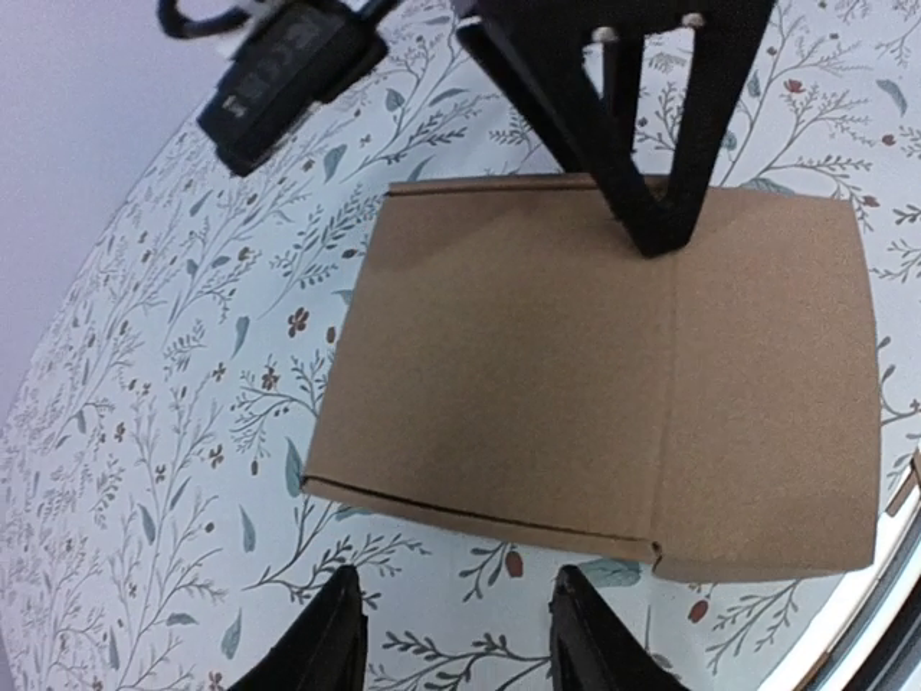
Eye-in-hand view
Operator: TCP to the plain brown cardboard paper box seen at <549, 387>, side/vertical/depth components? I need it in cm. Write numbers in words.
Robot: Right: two centimetres; up: two centimetres; forward: five centimetres
